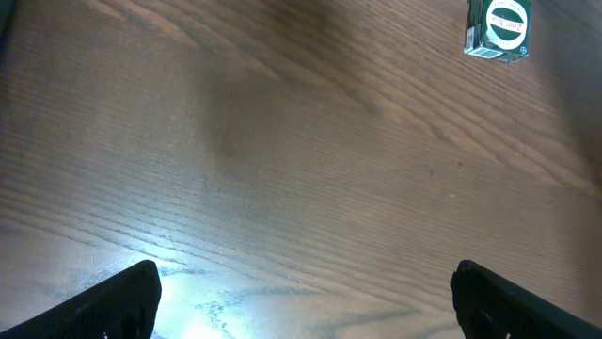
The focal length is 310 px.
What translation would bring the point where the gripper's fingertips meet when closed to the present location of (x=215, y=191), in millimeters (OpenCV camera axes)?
(-74, -15, 166)

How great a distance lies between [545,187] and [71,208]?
0.497 m

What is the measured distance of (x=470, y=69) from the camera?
1.110 ft

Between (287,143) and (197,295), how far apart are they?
15.2cm

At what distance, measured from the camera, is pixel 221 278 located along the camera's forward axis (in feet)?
0.864

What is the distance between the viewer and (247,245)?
10.63 inches

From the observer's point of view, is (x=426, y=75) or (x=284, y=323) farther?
(x=426, y=75)

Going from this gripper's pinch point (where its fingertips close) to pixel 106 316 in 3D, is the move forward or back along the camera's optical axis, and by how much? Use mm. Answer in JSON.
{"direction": "back", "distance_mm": 24}

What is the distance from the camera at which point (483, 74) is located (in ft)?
1.128

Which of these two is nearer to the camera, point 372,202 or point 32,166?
point 32,166

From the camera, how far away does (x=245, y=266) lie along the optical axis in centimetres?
27.0

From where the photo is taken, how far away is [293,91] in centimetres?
28.0

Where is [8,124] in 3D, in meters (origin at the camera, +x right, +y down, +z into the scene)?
(-0.213, -0.033, 0.219)

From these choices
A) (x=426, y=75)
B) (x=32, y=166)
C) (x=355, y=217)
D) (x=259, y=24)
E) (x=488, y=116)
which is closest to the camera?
(x=32, y=166)

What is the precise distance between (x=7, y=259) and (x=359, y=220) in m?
0.282

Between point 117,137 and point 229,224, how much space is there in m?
0.113

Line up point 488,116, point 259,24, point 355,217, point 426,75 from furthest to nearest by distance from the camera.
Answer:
point 488,116, point 426,75, point 355,217, point 259,24

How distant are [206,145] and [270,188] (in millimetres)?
67

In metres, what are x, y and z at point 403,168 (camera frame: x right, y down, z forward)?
(0.104, -0.002, 0.315)

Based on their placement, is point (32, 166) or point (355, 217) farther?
point (355, 217)

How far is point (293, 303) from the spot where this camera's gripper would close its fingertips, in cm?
20.9

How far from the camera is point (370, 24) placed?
30.1cm

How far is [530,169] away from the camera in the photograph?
0.367 meters

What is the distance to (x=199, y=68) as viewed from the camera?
0.256 m

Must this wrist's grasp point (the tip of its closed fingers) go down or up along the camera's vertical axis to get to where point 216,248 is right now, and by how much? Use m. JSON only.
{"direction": "down", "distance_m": 0.033}

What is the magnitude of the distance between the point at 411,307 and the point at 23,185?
0.360 m

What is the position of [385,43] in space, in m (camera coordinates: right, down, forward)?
(0.082, -0.127, 0.306)
